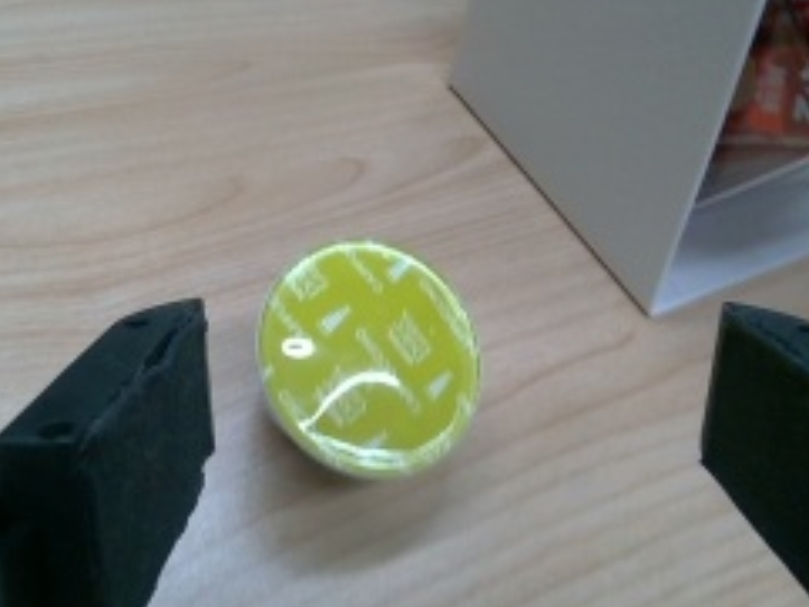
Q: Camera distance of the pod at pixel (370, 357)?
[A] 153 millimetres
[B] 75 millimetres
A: [A]
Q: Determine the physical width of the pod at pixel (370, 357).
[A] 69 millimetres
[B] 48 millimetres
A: [B]
